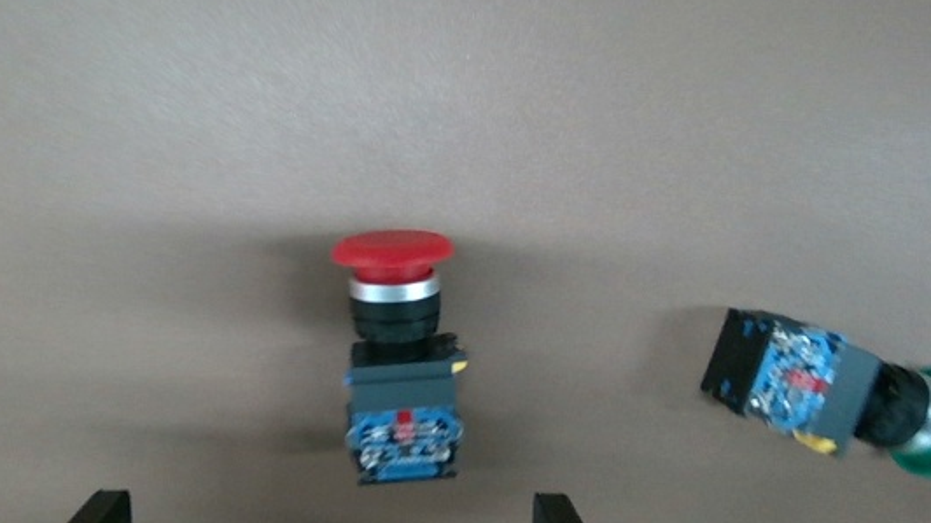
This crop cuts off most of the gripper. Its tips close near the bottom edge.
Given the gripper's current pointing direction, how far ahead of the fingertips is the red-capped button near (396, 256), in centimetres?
4.5 centimetres
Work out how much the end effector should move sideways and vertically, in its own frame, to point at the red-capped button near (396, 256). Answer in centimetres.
1.6 centimetres to the right, then 5.7 centimetres up
